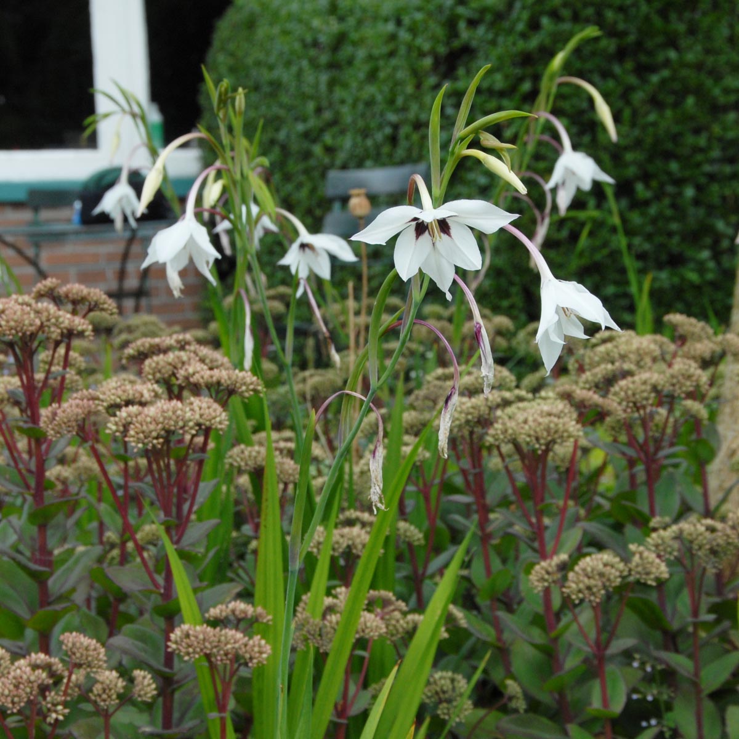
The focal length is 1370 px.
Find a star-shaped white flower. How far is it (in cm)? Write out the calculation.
Position in the image: (436, 236)
Opposite edges: (351, 239), (517, 215)
Span in pixels = sqrt((517 - 351)**2 + (239 - 215)**2) = 168 px
Actual span ~ 8.5 cm
Depth = focal length * actual span / span in pixels = 1370 * 8.5 / 168 = 69.3 cm
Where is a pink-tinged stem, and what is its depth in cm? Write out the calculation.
Position in the image: (566, 496)
Opposite edges: (552, 555), (577, 439)
Span in pixels = sqrt((577 - 552)**2 + (555 - 439)**2) = 119 px
Actual span ~ 8.9 cm
Depth = focal length * actual span / span in pixels = 1370 * 8.9 / 119 = 102.5 cm
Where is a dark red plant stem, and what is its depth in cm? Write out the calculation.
Position in the image: (167, 656)
Opposite edges: (167, 531), (167, 730)
Span in pixels = 730 - 531 = 199 px
Actual span ~ 13.0 cm
Depth = focal length * actual span / span in pixels = 1370 * 13.0 / 199 = 89.5 cm
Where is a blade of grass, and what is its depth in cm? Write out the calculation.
Position in the image: (314, 613)
Opposite edges: (289, 734), (336, 495)
Span in pixels = sqrt((336 - 289)**2 + (734 - 495)**2) = 244 px
Actual span ~ 15.4 cm
Depth = focal length * actual span / span in pixels = 1370 * 15.4 / 244 = 86.5 cm
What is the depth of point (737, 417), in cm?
124.8
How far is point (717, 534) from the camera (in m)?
0.933
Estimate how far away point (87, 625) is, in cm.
93.9
